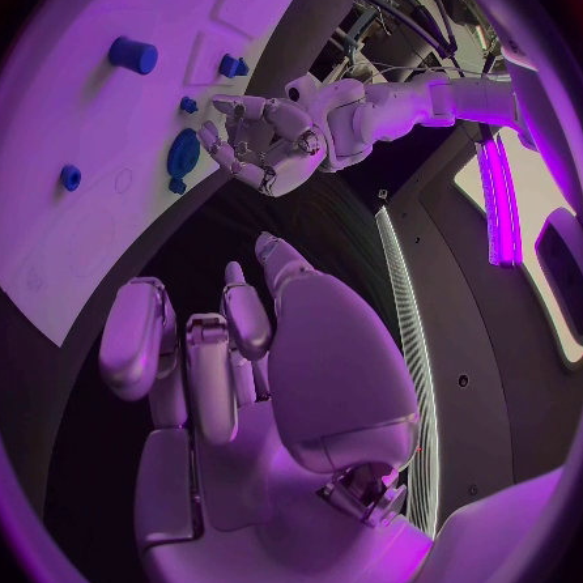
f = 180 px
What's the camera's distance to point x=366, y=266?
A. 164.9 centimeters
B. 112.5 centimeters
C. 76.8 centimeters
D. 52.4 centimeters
A. 164.9 centimeters
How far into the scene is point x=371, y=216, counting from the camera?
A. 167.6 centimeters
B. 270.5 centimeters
B. 270.5 centimeters
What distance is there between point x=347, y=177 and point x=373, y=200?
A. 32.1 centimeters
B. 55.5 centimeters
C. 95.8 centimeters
B. 55.5 centimeters
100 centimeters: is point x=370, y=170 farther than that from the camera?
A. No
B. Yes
B. Yes
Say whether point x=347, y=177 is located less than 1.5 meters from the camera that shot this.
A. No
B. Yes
A. No
